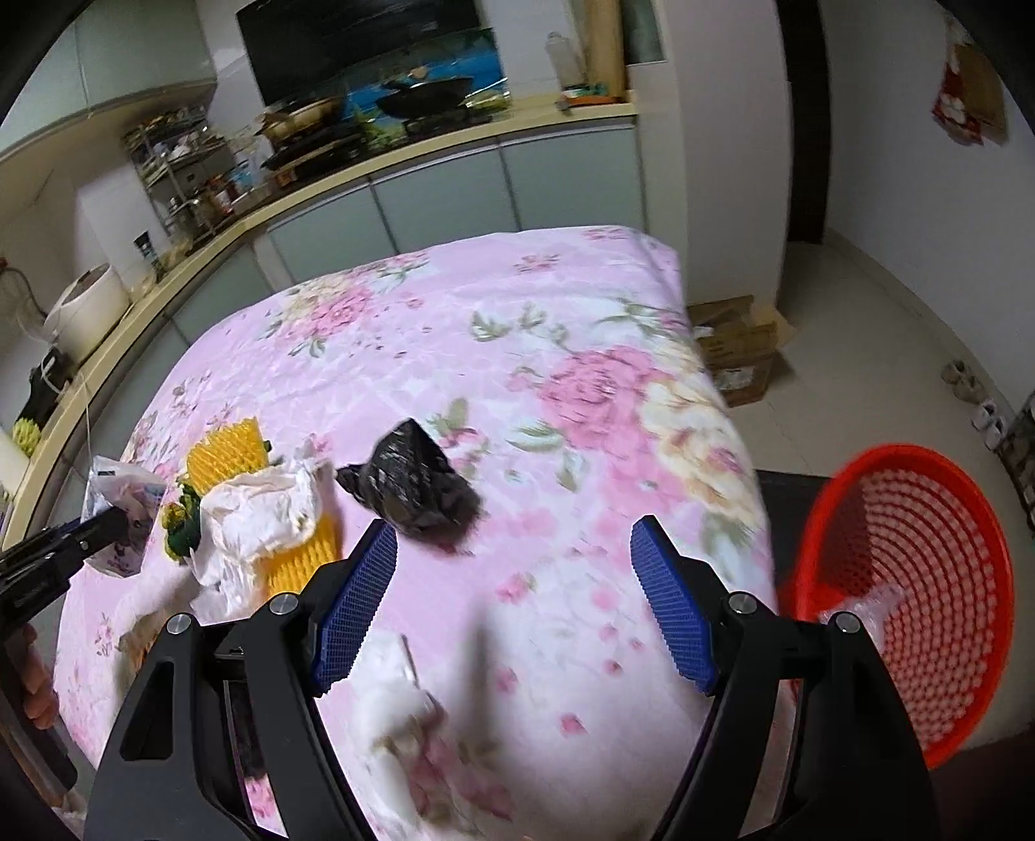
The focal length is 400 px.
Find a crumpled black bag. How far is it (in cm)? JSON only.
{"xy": [411, 479], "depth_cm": 16.4}
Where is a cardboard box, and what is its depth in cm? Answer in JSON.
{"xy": [744, 356], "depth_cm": 88.7}
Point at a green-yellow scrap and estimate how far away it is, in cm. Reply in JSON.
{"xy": [182, 524], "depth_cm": 18.5}
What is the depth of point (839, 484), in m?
0.164
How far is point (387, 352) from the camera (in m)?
0.307
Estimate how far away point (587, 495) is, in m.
0.185
